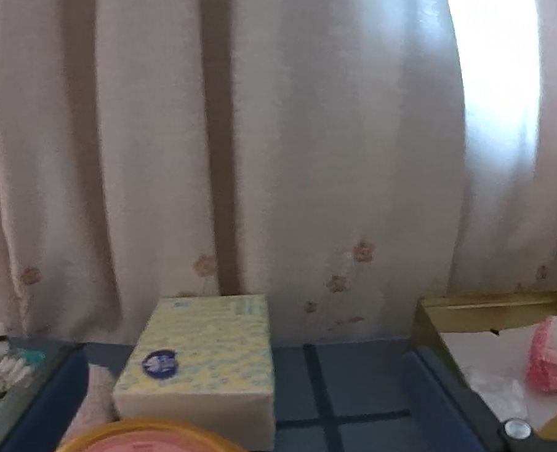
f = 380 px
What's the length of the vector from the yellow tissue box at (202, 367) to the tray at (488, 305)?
0.270 meters
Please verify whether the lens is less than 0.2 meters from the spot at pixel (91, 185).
no
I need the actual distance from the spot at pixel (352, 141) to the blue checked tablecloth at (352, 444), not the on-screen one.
0.216 meters
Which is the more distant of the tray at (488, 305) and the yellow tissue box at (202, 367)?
the tray
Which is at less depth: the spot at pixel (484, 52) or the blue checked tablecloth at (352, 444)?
the blue checked tablecloth at (352, 444)
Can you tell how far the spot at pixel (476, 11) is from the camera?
0.267 meters
